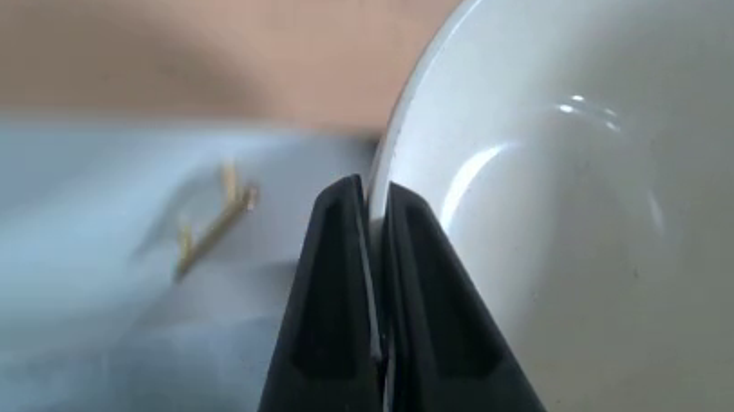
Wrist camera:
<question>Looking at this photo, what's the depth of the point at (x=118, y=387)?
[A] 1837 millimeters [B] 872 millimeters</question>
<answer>[B]</answer>
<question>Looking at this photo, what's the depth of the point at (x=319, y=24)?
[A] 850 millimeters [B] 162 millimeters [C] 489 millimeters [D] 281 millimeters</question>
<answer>[D]</answer>
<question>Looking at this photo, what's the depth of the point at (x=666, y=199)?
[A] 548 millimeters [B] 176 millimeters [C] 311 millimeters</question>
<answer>[B]</answer>
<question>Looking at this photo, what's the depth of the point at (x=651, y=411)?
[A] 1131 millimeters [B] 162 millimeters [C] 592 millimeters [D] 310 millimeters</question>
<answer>[B]</answer>
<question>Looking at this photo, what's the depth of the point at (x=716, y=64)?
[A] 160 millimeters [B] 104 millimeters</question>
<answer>[A]</answer>
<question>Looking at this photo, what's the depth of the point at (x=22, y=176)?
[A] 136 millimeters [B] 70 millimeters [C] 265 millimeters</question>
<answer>[C]</answer>
